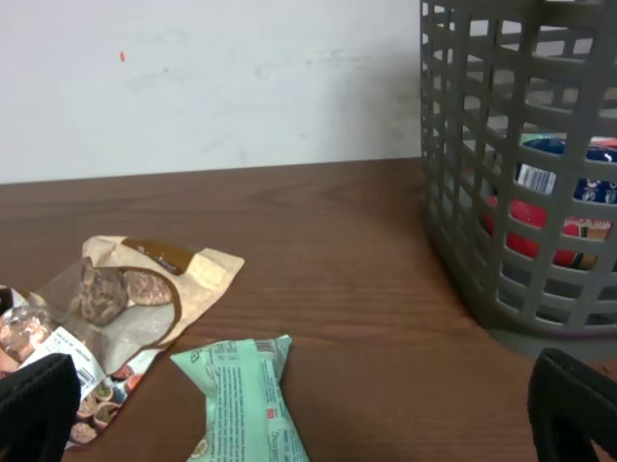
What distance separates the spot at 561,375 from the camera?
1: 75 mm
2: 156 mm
1
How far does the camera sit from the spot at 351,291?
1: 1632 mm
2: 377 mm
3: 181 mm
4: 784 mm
2
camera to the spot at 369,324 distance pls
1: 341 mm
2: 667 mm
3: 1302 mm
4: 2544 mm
1
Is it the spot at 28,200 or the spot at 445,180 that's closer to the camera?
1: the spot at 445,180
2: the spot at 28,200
1
